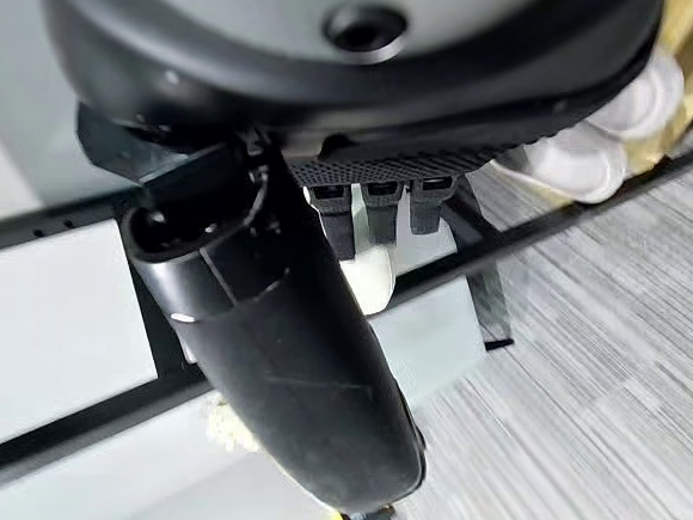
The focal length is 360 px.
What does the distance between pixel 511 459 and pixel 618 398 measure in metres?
0.53

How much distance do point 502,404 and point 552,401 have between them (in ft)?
0.69

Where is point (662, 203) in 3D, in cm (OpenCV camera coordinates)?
(51.3, -9.1, 60.5)

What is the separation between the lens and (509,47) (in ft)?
0.16

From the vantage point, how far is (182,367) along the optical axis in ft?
0.92

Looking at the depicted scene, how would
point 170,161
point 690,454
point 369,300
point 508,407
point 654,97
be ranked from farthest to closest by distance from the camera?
point 508,407, point 690,454, point 654,97, point 369,300, point 170,161

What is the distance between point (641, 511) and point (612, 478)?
76mm

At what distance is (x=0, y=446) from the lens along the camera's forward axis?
0.24 meters

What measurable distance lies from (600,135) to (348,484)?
458 millimetres

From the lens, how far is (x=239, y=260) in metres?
0.05

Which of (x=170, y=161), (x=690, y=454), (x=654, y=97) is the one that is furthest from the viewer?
(x=690, y=454)

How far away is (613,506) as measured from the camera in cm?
85.9

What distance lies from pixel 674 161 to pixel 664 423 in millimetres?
528

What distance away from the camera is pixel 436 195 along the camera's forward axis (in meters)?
0.13

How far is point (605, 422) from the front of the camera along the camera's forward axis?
31.87 inches

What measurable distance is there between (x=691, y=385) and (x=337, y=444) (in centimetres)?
85.8

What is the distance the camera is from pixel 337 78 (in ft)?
0.15

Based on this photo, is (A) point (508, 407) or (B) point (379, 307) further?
(A) point (508, 407)

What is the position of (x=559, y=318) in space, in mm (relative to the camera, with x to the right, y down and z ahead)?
(482, 133, 831)

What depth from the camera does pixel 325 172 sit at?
0.07 meters

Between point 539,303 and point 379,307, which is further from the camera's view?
point 539,303

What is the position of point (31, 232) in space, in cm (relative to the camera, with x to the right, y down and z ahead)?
(-36.2, -3.1, 41.0)

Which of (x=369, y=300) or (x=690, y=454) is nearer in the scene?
(x=369, y=300)
